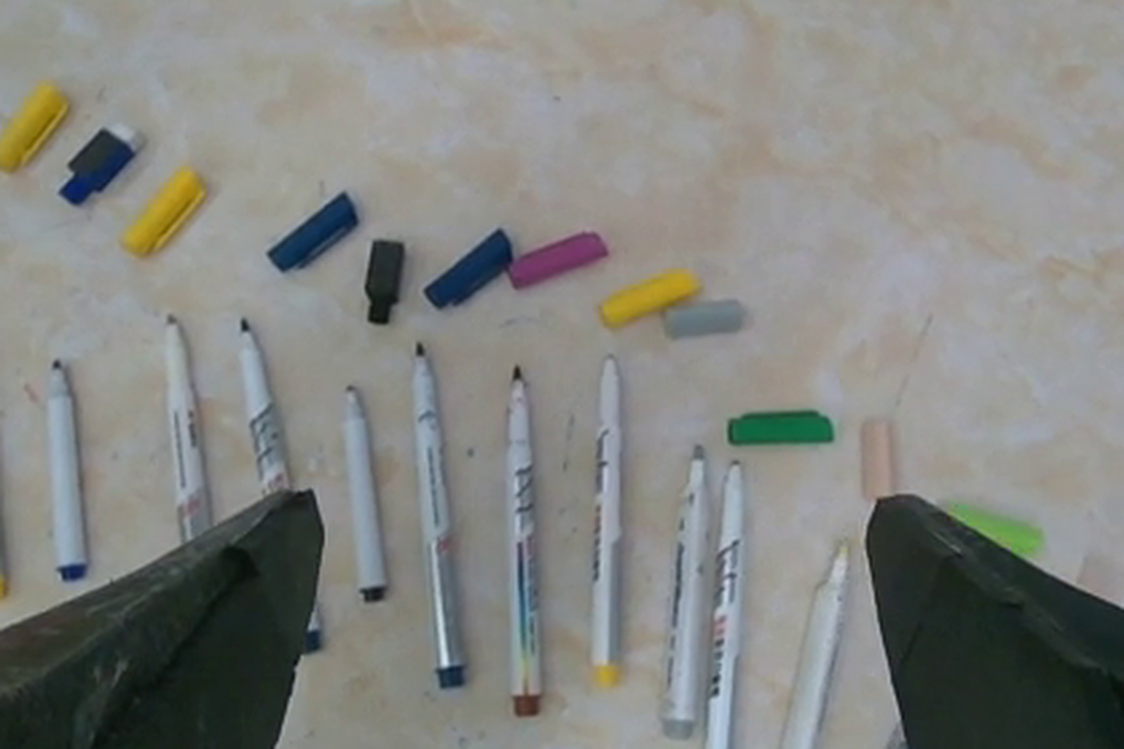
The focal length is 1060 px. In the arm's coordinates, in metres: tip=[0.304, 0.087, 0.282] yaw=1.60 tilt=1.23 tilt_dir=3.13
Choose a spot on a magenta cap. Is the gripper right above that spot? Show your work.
Magenta cap: at (580, 248)
Where the gripper would land: (529, 659)
Offset right in the image ≈ 0.016 m
Offset up in the image ≈ 0.166 m
Image right, in the arm's axes = (cos(yaw), sin(yaw)) = (cos(1.60), sin(1.60)) = (-0.029, 1.000)
Image up, in the arm's axes = (-sin(yaw), cos(yaw)) = (-1.000, -0.029)
Move = offset right × image right + offset up × image up = 0.016 × (-0.029, 1.000) + 0.166 × (-1.000, -0.029) = (-0.166, 0.011) m
Goal = tip + move = (0.304, 0.087) + (-0.166, 0.011) = (0.138, 0.098) m
Distance to move = √((-0.166)² + 0.011²) = 0.166 m
Lined up (within 0.02 m)? 0.166 ≥ 0.02, so no
